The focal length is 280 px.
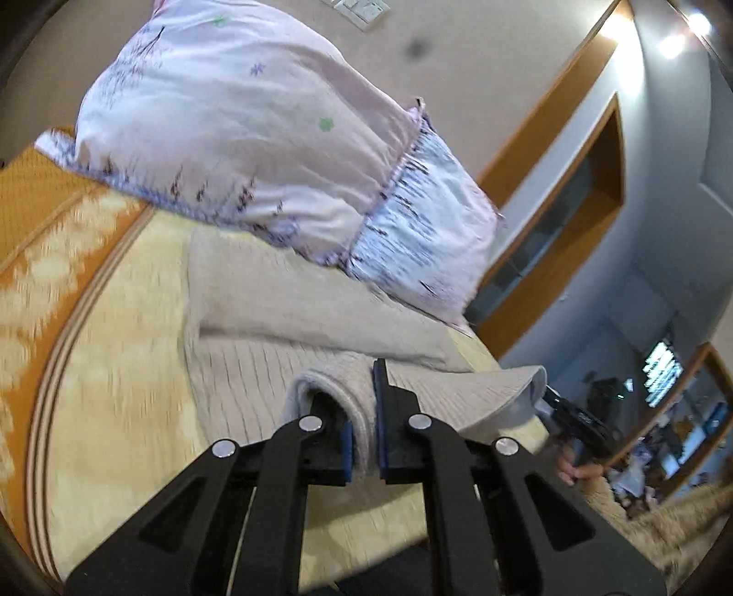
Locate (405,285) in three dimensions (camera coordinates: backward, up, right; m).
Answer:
(-0.576, 0.028, 0.083)

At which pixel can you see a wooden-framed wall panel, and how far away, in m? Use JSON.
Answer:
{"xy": [573, 192], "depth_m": 1.447}

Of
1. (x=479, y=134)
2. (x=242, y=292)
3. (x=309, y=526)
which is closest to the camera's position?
(x=309, y=526)

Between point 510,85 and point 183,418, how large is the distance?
0.92 metres

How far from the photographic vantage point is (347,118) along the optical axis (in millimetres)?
374

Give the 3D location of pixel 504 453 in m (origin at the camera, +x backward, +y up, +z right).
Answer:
(-0.062, -0.042, 0.038)

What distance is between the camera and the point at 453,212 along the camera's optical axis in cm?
60.0

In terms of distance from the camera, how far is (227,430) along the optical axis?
15.4 cm

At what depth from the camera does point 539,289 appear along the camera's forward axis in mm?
1691

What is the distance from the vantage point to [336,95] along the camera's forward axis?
340mm

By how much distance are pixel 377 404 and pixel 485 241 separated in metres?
0.72

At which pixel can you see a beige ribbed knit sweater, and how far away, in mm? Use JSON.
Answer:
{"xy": [284, 330], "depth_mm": 280}

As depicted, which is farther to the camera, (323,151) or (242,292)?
(323,151)

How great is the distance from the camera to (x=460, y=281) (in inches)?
25.74

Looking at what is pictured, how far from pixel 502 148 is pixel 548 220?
121.5cm

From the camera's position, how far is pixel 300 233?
42.7 centimetres

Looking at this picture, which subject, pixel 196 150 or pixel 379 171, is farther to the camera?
pixel 379 171

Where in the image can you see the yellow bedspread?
(115, 413)

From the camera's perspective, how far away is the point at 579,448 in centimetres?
28.6

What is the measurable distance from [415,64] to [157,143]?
51.6cm
